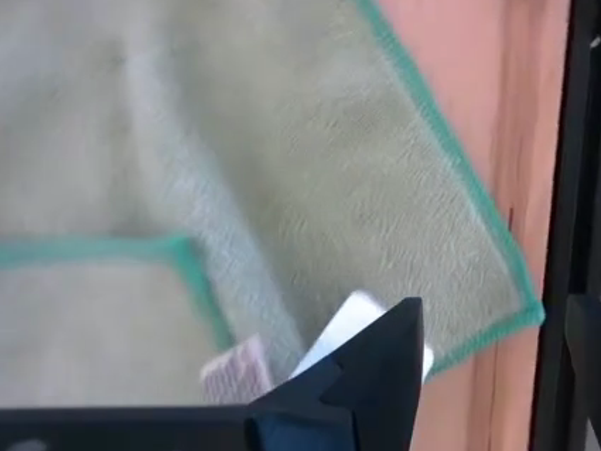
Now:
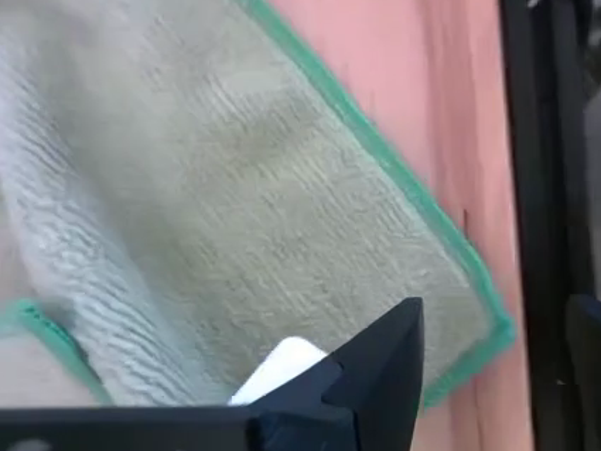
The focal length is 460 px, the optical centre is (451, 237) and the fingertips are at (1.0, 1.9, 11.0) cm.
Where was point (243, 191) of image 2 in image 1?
[335, 168]
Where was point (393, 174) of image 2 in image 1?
[459, 171]
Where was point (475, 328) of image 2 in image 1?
[507, 305]
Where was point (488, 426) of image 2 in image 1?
[501, 381]
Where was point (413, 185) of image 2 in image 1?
[473, 182]
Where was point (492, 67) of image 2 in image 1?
[554, 83]
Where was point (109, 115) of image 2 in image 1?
[230, 86]
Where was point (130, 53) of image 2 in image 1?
[254, 41]
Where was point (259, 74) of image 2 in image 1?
[359, 67]
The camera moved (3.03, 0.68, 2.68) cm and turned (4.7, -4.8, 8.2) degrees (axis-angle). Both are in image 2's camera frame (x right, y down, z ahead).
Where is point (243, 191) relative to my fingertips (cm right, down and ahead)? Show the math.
Match in image 1: (335, 168)
Lens distortion: small
Corrected for the turn = (335, 168) rotated by (-4.7, 4.8, -8.2) degrees = (370, 221)
Shift in x = 370 - 243 = 127 px
Pixels from centre = 370 - 451 = -81 px
Depth = (focal length * move right - pixels from centre * move ahead) / shift = (460 * 3.03 - (-81) * 2.68) / 127 = (1393.8 - (-217.08)) / 127 = 1610.88 / 127 = 12.7 cm
Right of the camera = (x - centre x) * depth / focal length = (243 - 451) * 12.7 / 460 = -5.7 cm
Down from the camera = (y - centre y) * depth / focal length = (191 - 237) * 12.7 / 460 = -1.3 cm
Offset = (right, down, depth) - fingertips = (-5.7, -1.3, 12.7) - (1.0, 1.9, 11.0) = (-6.7, -3.2, 1.7) cm
Is that point where the fingertips would close? no
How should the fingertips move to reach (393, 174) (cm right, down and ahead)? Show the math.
Match in image 1: (459, 171)
Lens distortion: small
Corrected for the turn = (459, 171) rotated by (-4.7, 4.8, -8.2) degrees = (491, 206)
Shift in x = 491 - 393 = 98 px
Pixels from centre = 491 - 451 = 40 px
Depth = (focal length * move right - pixels from centre * move ahead) / shift = (460 * 3.03 - 40 * 2.68) / 98 = (1393.8 - 107.2) / 98 = 1286.6 / 98 = 13.1 cm
Right of the camera = (x - centre x) * depth / focal length = (393 - 451) * 13.1 / 460 = -1.7 cm
Down from the camera = (y - centre y) * depth / focal length = (174 - 237) * 13.1 / 460 = -1.8 cm
Offset = (right, down, depth) - fingertips = (-1.7, -1.8, 13.1) - (1.0, 1.9, 11.0) = (-2.7, -3.7, 2.1) cm
Is that point where the fingertips would close? no
